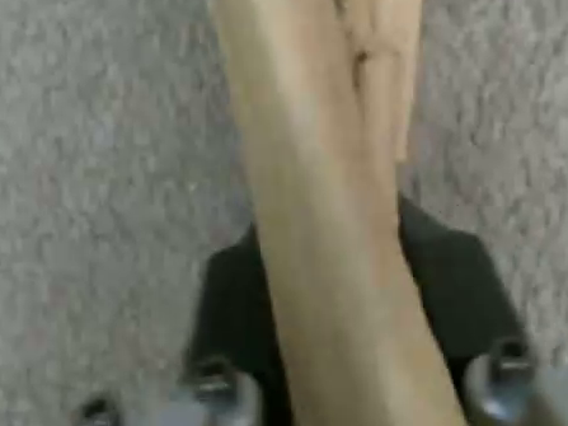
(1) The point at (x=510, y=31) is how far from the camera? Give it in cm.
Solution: It's 14.4cm away.
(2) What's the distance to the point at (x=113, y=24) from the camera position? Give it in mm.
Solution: Roughly 132mm from the viewpoint.
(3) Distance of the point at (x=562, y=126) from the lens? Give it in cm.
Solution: 14.2cm from the camera.
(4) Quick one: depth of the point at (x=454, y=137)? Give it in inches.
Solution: 5.5in, roughly.
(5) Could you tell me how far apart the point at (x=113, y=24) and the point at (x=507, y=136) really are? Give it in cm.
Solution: Roughly 8.8cm.
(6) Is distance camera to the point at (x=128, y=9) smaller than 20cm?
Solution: yes
